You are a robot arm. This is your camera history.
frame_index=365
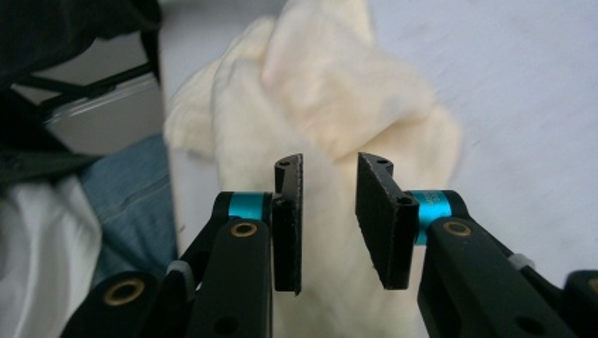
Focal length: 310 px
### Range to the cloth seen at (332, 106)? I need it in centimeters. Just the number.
19.1

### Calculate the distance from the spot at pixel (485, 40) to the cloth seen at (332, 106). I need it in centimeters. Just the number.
12.0

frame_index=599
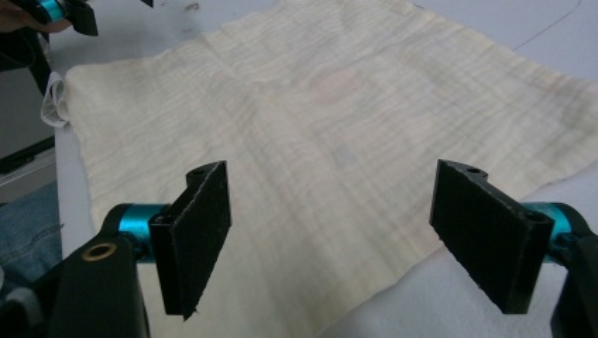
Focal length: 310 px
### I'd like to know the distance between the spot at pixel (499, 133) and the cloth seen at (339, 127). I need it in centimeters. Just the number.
9.1

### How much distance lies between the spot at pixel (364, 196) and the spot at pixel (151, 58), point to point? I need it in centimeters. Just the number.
25.9

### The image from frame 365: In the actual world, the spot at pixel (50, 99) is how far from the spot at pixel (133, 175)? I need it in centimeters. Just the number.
147.9

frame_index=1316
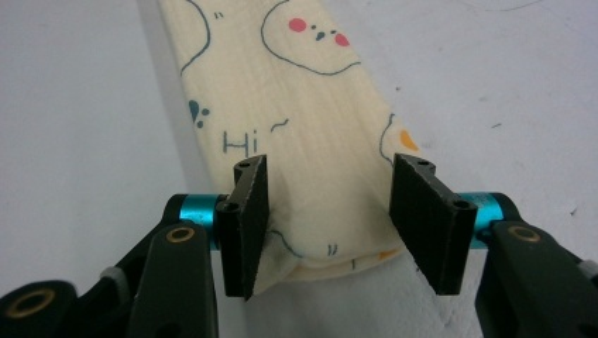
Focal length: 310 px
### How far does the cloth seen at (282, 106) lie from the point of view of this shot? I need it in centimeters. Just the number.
12.9

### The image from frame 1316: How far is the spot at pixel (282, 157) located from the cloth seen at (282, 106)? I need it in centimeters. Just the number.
2.7

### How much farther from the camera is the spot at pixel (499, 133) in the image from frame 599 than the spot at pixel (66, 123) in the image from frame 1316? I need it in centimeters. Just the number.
2.9

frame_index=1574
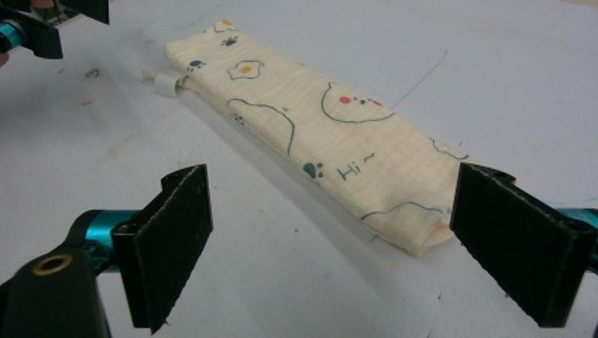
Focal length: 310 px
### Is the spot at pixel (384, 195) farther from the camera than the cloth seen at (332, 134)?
No.

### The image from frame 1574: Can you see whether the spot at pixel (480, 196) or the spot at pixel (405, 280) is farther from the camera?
spot at pixel (405, 280)

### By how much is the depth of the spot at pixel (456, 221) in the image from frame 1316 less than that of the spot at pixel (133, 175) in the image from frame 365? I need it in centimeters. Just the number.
25.7

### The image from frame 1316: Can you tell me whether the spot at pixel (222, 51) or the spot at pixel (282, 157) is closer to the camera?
spot at pixel (282, 157)

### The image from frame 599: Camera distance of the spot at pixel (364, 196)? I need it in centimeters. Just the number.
16.3

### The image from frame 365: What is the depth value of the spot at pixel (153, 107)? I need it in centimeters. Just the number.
123.5

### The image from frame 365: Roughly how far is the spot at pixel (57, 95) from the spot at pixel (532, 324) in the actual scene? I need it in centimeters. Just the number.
180.6

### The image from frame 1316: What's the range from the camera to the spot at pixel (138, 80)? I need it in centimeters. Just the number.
15.2

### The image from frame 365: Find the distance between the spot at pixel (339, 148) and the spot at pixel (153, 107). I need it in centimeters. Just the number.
123.9

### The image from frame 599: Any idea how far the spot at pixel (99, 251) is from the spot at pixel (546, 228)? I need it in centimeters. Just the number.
9.6

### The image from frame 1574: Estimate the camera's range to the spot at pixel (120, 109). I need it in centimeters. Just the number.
28.8

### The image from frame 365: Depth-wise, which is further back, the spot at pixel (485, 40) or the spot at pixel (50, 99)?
spot at pixel (50, 99)

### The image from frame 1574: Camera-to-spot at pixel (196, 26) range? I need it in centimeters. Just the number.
36.2

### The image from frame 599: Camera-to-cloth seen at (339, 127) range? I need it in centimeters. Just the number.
19.6

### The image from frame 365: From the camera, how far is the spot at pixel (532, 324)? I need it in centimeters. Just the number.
4.4

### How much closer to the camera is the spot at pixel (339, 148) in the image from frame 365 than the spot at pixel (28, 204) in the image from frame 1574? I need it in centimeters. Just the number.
5.1

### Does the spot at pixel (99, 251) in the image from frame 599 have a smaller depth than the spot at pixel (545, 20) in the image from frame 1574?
Yes.

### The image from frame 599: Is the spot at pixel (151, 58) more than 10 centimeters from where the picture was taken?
Yes.

